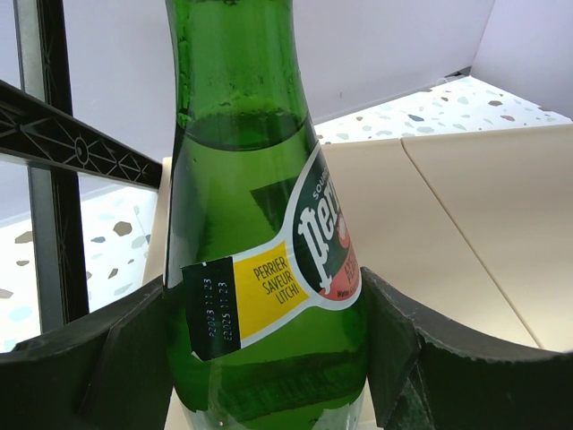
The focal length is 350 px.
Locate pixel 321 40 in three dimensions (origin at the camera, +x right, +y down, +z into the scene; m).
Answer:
(0.034, -0.202, 0.395)

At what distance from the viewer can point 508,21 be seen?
1.632ft

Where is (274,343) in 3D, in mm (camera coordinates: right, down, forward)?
(-5, 33, 91)

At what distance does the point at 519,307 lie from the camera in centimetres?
21.3

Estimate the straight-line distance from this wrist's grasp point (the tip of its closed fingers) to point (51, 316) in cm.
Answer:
10.9

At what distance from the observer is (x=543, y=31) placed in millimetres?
465

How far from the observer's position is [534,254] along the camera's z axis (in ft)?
0.797

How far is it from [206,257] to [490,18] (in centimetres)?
61.8

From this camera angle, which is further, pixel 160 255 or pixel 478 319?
pixel 160 255

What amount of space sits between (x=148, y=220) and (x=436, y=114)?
0.363m

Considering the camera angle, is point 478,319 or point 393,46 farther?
point 393,46

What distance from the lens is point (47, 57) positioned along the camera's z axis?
17.4 centimetres

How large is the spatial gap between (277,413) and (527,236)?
0.244 meters

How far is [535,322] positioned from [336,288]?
0.581 feet

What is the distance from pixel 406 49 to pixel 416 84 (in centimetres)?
5.8

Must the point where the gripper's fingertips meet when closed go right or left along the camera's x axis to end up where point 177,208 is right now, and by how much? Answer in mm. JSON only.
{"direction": "left", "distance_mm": 22}

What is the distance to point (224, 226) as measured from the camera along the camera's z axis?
0.286 feet

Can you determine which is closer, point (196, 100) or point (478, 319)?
point (196, 100)

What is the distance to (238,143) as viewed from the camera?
8.5 centimetres

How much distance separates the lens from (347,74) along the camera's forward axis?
0.439m

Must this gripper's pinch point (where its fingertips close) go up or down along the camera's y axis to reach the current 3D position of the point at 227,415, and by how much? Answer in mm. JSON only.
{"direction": "down", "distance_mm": 30}

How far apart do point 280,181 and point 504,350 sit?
60 millimetres

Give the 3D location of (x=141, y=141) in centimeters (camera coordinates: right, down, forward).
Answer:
(-15.4, -7.8, 35.5)

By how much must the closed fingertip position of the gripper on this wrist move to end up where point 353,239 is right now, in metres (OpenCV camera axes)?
(0.053, -0.009, 0.106)

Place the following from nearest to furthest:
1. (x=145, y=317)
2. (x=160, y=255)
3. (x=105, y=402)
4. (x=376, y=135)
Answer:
(x=105, y=402) → (x=145, y=317) → (x=160, y=255) → (x=376, y=135)

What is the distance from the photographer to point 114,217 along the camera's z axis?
1.010 ft

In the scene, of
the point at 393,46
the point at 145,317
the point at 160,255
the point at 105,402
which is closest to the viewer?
the point at 105,402
